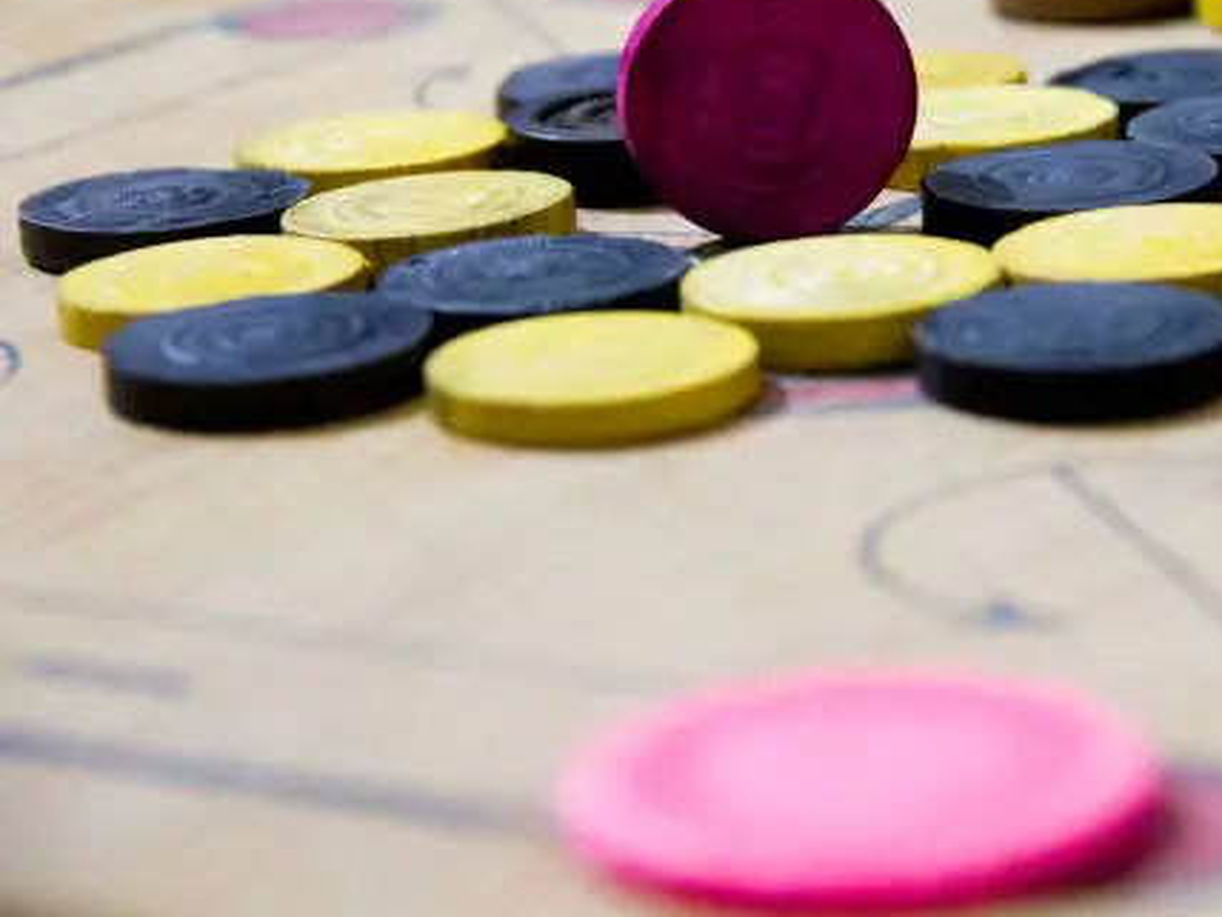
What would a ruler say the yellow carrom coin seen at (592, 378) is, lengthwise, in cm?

3.1 cm

